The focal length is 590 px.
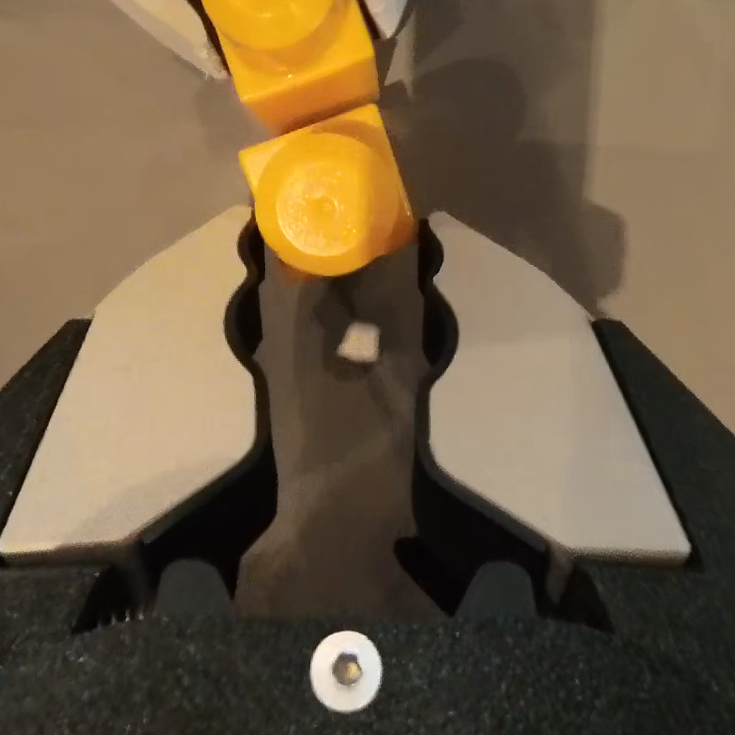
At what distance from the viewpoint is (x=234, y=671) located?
5.3 centimetres

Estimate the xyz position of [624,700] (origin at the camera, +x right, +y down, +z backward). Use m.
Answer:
(0.020, 0.025, -0.053)

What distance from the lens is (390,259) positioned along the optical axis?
0.165m

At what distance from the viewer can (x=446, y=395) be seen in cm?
8.2

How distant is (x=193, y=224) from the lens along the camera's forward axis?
16.5 cm

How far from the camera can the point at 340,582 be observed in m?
0.185

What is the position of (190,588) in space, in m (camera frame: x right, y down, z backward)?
(-0.017, 0.020, -0.061)

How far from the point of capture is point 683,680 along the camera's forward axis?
0.179 ft

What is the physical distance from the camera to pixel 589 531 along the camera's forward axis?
68mm

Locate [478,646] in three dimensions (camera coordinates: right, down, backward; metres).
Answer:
(0.009, 0.022, -0.055)

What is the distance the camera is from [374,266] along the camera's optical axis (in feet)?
0.541

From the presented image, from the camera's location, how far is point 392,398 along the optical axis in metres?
0.173
